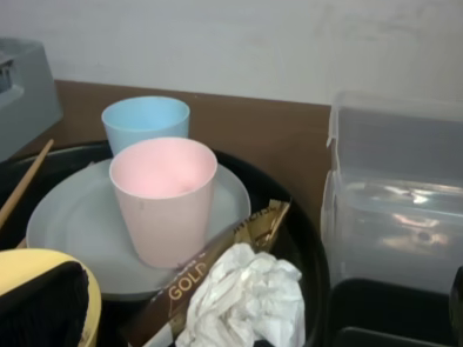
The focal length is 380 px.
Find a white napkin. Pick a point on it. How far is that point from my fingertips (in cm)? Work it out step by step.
Where the fingertips would meet: at (266, 283), depth ≈ 9.5 cm
White napkin: at (248, 302), depth ≈ 24.7 cm
Ahead = object depth - fingertip depth = 24.7 - 9.5 = 15.2 cm
Right of the fingertips ≈ -1.2 cm
Down from the fingertips ≈ 6.9 cm
Distance = √(ahead² + right² + down²) = √(15.2² + (-1.2)² + 6.9²) = 16.7 cm
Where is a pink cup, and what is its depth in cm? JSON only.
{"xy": [165, 168], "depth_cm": 31.1}
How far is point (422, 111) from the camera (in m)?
0.383
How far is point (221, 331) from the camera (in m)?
0.233
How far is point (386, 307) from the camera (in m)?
0.266
